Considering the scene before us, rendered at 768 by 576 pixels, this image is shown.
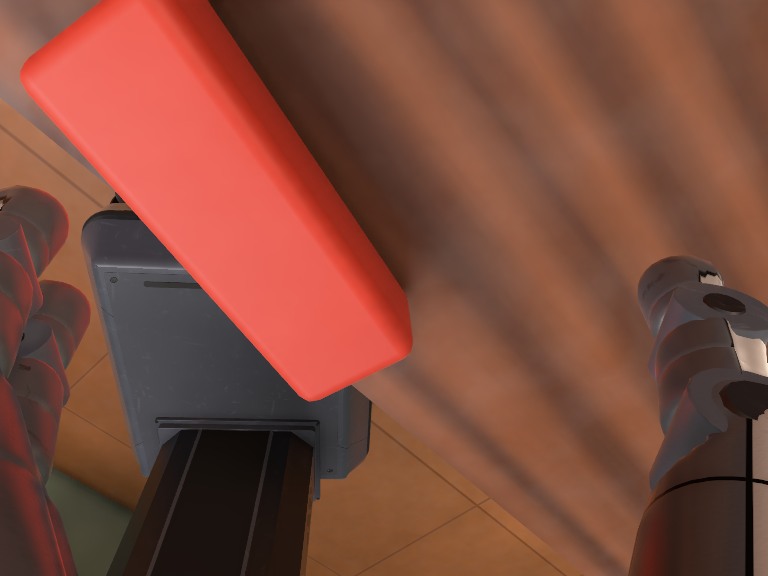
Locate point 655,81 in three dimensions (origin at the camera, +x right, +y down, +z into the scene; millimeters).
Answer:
(114, -87, 226)

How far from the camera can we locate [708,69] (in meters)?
0.22

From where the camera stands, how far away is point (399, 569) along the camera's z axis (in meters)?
1.65

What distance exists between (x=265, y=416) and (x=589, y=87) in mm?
869

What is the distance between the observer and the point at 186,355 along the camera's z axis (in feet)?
2.96

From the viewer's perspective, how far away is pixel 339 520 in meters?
1.53

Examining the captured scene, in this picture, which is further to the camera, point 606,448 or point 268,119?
point 606,448

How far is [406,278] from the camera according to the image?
0.27m

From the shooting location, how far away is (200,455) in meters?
0.91

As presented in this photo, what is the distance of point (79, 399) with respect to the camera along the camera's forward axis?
1277mm

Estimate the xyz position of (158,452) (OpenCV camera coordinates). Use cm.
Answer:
(-42.4, 30.9, 101.3)

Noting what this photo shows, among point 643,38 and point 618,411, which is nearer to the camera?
point 643,38

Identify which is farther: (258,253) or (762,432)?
(258,253)

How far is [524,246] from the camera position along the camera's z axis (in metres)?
0.26

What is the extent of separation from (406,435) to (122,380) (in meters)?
0.71

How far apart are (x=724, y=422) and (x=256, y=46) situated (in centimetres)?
20.5

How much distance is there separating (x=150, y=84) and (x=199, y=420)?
88.8 cm

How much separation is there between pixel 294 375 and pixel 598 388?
18.0 centimetres

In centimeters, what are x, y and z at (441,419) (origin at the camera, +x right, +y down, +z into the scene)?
(3.4, 7.8, 31.8)

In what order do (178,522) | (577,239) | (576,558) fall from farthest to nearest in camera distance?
(178,522), (576,558), (577,239)

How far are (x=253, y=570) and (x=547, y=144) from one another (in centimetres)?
72.3

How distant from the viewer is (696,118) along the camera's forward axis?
234 mm

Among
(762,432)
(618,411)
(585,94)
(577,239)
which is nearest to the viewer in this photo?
(762,432)
